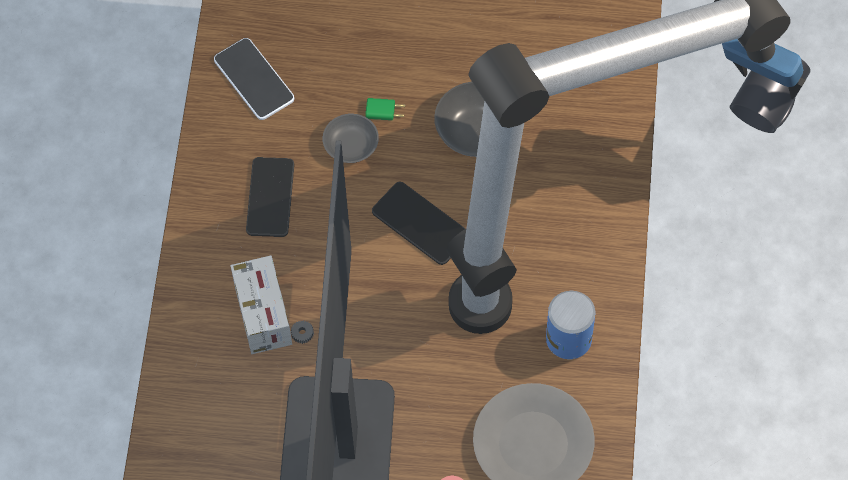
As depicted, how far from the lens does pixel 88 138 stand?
15.900ft

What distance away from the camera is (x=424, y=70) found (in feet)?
12.924

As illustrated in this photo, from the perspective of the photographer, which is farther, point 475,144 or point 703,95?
point 703,95

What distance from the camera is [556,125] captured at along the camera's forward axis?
12.756ft

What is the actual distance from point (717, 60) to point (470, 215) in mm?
1607

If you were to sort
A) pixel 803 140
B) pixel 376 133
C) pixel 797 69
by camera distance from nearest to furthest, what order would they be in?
pixel 797 69 < pixel 376 133 < pixel 803 140

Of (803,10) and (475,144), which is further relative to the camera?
(803,10)

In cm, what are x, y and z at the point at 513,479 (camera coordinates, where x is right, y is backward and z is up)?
(14.0, -359.6, -37.4)

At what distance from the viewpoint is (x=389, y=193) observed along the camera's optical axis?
150.61 inches

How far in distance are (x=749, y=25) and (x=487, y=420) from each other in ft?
2.515

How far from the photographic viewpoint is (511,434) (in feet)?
11.932

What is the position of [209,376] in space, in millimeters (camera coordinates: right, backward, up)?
(-344, -3692, -219)

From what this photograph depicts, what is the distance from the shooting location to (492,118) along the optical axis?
10.409 ft

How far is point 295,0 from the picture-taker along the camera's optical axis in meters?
4.005

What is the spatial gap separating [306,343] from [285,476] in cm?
23.3

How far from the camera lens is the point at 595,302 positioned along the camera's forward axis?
12.274 ft

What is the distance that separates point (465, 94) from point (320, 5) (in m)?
0.318
